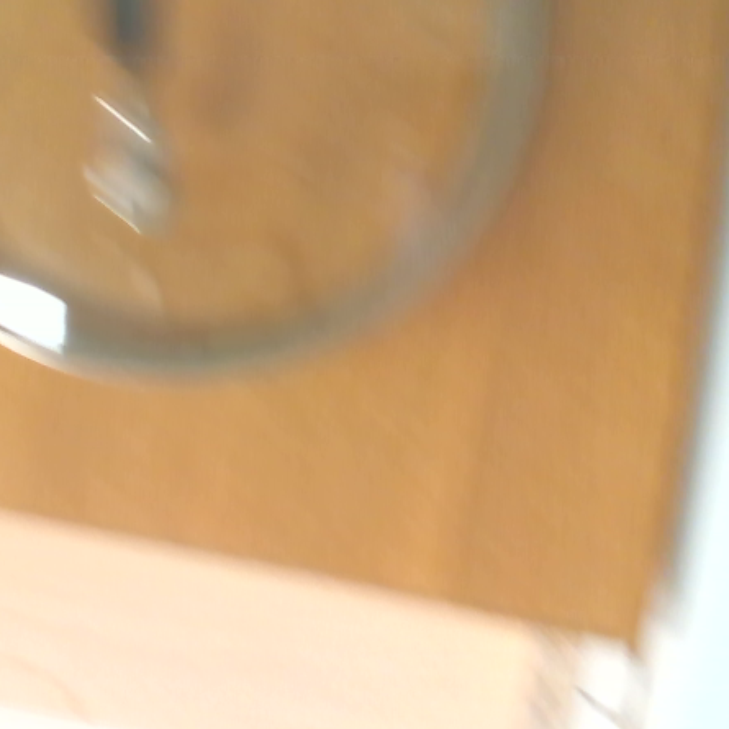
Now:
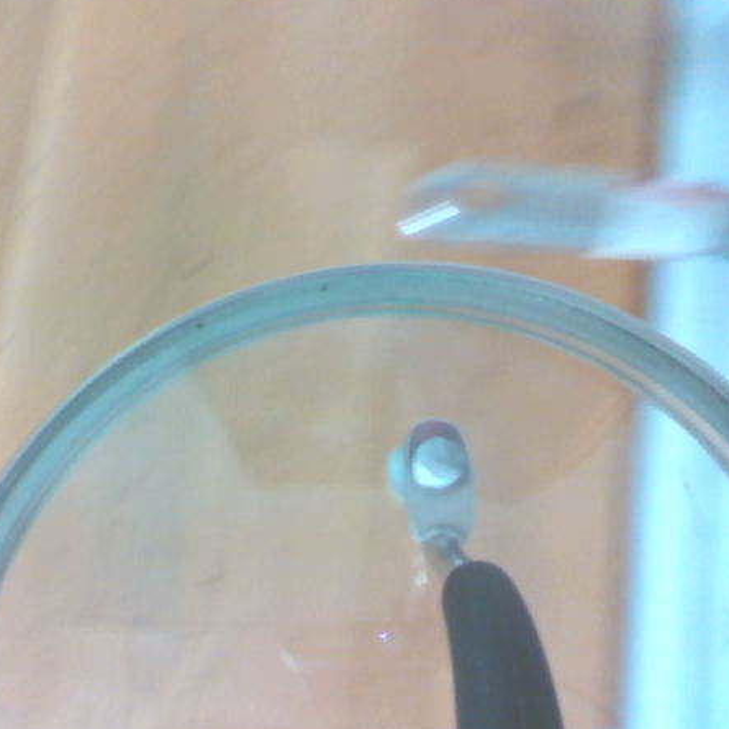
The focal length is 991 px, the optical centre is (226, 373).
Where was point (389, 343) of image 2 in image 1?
out of view
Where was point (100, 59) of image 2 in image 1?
out of view
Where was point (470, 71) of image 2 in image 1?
out of view
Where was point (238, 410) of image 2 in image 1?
out of view
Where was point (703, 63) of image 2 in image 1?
out of view
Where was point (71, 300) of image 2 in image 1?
out of view
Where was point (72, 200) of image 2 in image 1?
out of view
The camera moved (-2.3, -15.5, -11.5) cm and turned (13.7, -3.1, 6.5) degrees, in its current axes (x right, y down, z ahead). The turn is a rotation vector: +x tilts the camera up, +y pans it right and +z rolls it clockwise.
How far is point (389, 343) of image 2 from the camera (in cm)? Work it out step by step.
In image 1: out of view, so can't triangulate
Depth by eye ≈ 40.0 cm
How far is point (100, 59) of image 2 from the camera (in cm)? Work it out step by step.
In image 1: out of view, so can't triangulate
Depth by eye ≈ 42.9 cm
